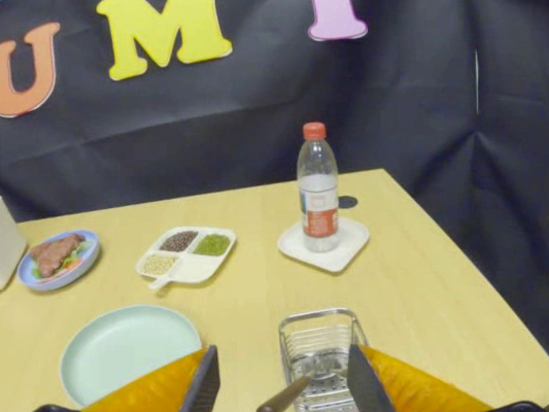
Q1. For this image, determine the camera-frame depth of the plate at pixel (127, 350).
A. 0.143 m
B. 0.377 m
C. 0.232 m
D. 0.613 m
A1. B

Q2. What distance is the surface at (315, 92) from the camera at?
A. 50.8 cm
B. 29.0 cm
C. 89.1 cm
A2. C

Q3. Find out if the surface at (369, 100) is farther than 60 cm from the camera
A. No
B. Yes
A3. B

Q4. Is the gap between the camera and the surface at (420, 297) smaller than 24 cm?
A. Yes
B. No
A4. B

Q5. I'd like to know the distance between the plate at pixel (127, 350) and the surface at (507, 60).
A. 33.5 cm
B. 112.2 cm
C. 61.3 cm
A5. B

